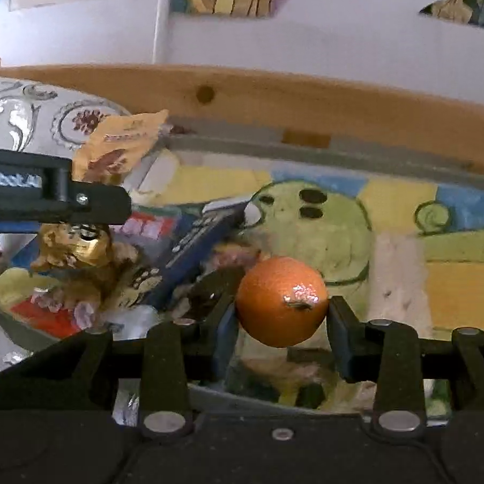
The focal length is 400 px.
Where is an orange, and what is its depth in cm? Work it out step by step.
Pixel: (282, 298)
Edges: (259, 341), (303, 263)
Apparent span = √((303 − 259)² + (341 − 263)²) = 90 px
Real span ≈ 3.1 cm
Depth = focal length × real span ÷ apparent span = 400 × 3.1 ÷ 90 = 13.8 cm
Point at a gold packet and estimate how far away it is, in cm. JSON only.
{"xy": [118, 143], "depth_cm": 21.3}
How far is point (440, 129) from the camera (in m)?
0.352
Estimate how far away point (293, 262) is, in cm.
14.2
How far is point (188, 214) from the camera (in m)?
0.323
